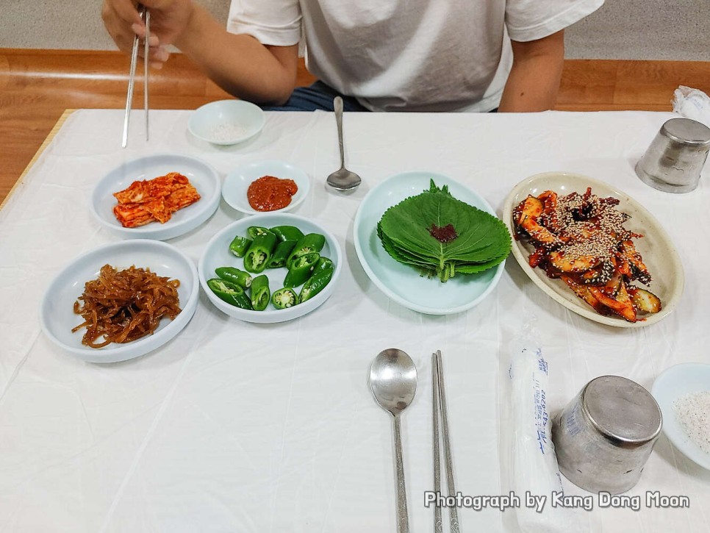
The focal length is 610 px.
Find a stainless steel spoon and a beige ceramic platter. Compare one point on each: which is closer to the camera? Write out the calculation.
Stainless steel spoon: pixel (395, 402), depth ≈ 52.7 cm
Beige ceramic platter: pixel (636, 223), depth ≈ 65.2 cm
Depths: 52.7 < 65.2
Closer to the camera: stainless steel spoon
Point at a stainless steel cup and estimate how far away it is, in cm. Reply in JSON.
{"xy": [606, 434], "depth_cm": 44.9}
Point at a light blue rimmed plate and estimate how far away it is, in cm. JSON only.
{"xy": [407, 275], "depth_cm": 62.5}
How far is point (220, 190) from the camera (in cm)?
69.1
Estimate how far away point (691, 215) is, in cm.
68.4
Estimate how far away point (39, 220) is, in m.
0.67
